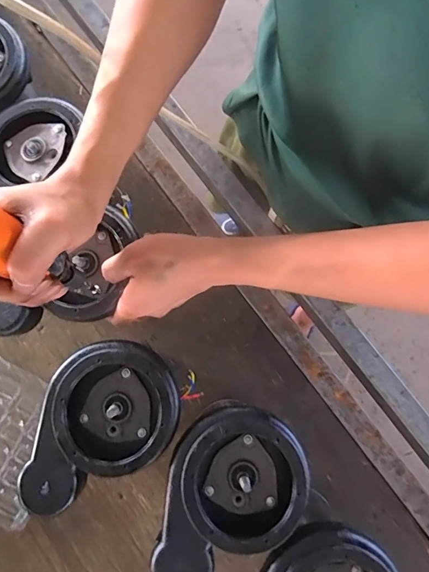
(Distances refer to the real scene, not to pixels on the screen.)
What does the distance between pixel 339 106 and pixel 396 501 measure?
513mm

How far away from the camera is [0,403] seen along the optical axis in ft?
1.706

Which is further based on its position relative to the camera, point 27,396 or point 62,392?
point 27,396

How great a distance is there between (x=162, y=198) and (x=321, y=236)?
314 millimetres

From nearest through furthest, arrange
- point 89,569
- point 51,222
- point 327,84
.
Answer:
point 51,222 → point 327,84 → point 89,569

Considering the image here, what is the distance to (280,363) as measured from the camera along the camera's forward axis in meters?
0.551

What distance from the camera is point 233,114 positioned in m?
0.510

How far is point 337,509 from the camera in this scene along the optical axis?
0.538m

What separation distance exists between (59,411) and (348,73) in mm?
372

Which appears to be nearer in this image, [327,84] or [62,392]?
[327,84]

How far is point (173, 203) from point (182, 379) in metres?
0.249

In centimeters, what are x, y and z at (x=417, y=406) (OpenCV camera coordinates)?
(27.4, 15.9, 55.4)

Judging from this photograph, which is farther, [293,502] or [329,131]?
[293,502]

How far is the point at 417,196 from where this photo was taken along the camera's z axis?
0.335m

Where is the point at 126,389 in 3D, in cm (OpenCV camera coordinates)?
(-8.6, 9.7, 38.7)

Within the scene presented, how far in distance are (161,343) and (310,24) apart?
1.372 feet

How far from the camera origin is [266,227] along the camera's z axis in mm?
582

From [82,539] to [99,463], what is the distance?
225 mm

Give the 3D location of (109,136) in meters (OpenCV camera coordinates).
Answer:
(-0.082, -0.118, 0.295)

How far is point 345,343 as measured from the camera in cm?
56.4

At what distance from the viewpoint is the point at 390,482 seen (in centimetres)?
54.5

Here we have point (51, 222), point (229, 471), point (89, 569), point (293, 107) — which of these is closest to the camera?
point (51, 222)

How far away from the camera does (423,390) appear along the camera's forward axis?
137.4 cm
